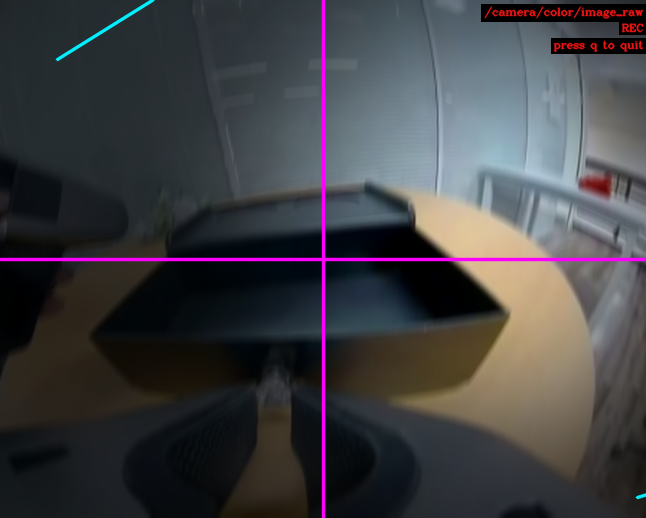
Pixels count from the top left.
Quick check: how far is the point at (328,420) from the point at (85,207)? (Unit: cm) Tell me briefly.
~13 centimetres

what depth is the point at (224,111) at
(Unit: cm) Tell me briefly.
The camera is 70 centimetres from the point at (224,111).

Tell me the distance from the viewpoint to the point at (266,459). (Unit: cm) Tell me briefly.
8 centimetres or so.

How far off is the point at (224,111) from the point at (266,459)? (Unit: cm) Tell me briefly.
Straight line: 97 centimetres.

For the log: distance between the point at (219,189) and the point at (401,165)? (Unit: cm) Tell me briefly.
Roughly 86 centimetres.

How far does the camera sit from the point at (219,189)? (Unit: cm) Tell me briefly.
Roughly 81 centimetres from the viewpoint.

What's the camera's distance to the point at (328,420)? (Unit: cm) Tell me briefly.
Depth: 7 centimetres.

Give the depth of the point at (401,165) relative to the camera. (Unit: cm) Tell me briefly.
It's about 105 centimetres away.

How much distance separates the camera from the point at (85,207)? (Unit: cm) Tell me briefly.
Its depth is about 6 centimetres.

